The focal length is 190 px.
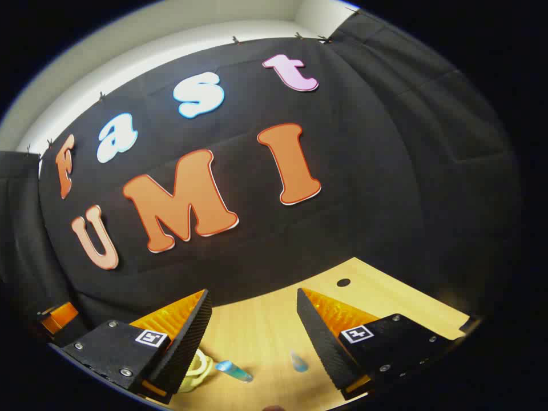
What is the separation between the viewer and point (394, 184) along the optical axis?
68.0cm

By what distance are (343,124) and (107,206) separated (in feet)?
3.264

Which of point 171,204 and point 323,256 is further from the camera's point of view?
point 323,256

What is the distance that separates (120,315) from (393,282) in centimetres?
119.0

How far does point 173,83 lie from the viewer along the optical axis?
49.2 cm

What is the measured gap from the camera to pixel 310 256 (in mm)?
664

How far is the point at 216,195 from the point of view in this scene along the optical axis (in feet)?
1.829

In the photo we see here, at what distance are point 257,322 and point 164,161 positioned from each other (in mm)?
697

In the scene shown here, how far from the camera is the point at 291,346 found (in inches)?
13.65

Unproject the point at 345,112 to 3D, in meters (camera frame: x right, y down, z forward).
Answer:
(0.307, -0.425, 0.619)

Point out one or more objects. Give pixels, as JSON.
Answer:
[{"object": "small blue tube", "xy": [234, 371]}, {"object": "suitcase handle", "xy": [197, 371]}, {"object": "small clear-blue bottle", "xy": [298, 362]}]

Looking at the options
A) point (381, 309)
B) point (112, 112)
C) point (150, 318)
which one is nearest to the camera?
point (150, 318)

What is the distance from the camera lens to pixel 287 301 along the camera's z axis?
579mm

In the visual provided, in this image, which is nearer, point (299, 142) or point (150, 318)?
point (150, 318)

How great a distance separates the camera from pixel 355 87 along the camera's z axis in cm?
58.0

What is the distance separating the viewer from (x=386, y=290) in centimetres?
42.6

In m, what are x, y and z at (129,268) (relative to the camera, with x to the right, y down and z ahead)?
(-0.567, 0.289, 0.522)

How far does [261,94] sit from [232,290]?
852 millimetres
